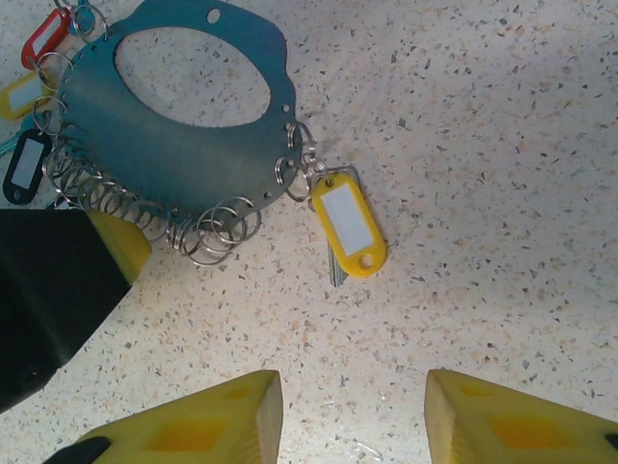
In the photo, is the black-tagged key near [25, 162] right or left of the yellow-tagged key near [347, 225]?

Left.

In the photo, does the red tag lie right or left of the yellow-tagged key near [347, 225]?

Left.

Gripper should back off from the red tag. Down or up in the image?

Down.

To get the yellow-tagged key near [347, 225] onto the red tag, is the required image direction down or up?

Up.

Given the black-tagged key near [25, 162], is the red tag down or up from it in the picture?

Up.

